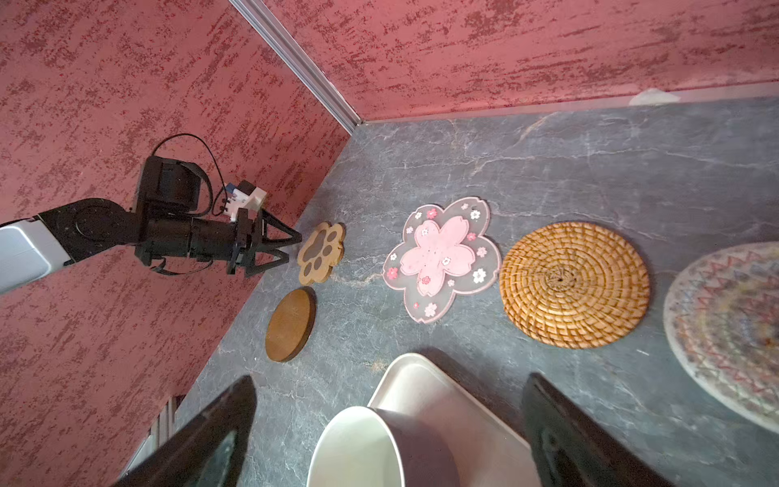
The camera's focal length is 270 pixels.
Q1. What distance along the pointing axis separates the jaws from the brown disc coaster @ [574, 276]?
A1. about 5.0 inches

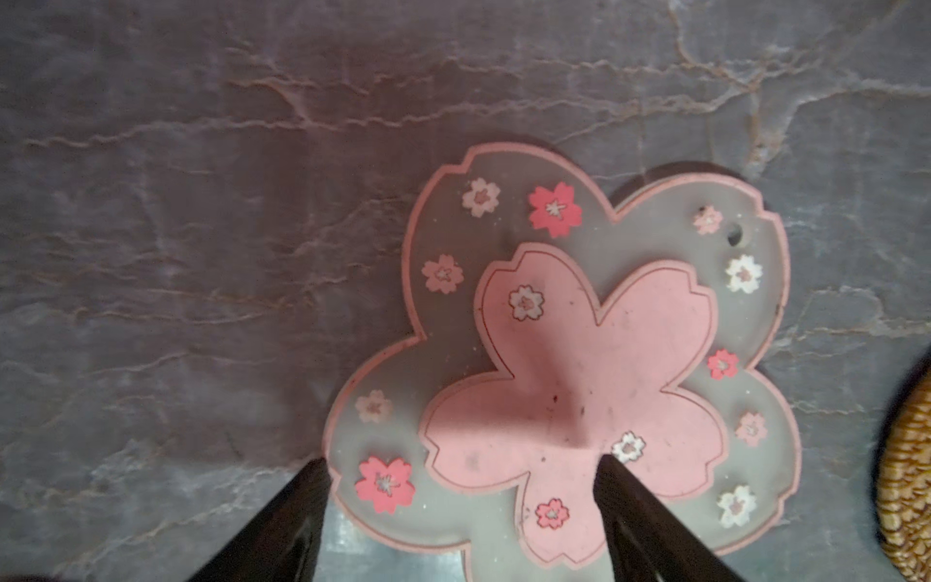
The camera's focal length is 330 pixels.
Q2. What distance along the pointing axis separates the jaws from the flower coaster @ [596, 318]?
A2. about 1.0 inches

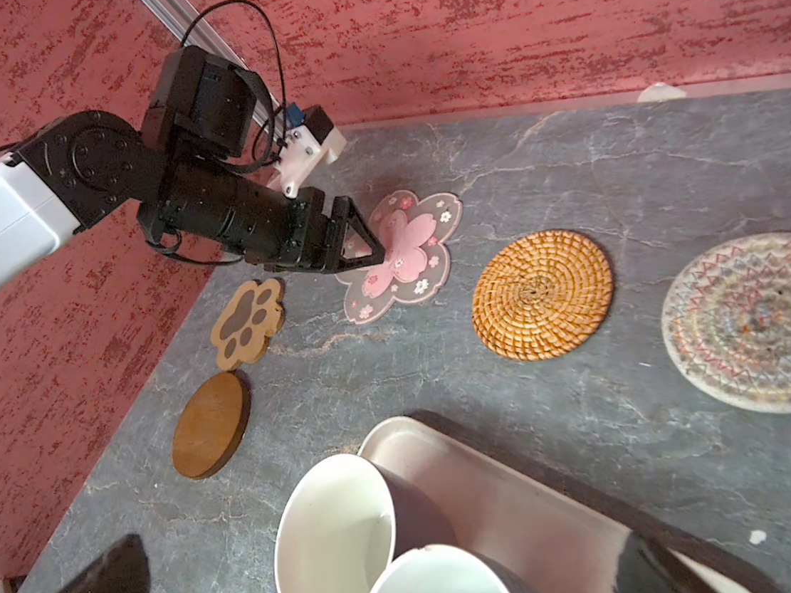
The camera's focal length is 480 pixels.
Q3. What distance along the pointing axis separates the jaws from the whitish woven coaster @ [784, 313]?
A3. about 6.7 inches

